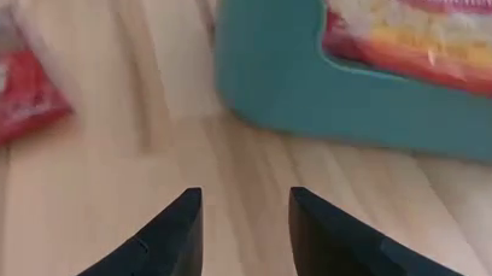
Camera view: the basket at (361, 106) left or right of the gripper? right
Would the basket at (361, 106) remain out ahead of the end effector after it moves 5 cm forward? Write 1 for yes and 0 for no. 1
